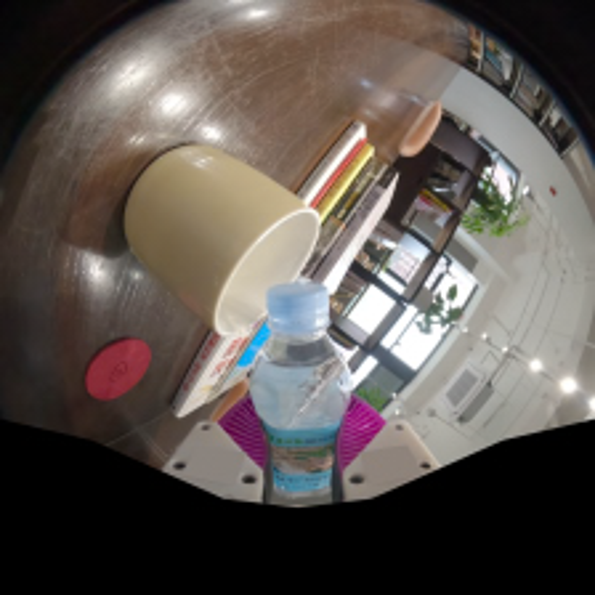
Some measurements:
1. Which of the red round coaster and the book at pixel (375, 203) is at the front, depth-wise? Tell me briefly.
The red round coaster, by the look of it.
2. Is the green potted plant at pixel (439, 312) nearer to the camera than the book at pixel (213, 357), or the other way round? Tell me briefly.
The book, I think.
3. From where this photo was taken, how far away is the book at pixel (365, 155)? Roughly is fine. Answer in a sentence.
The camera is 0.27 m from the book at pixel (365, 155).
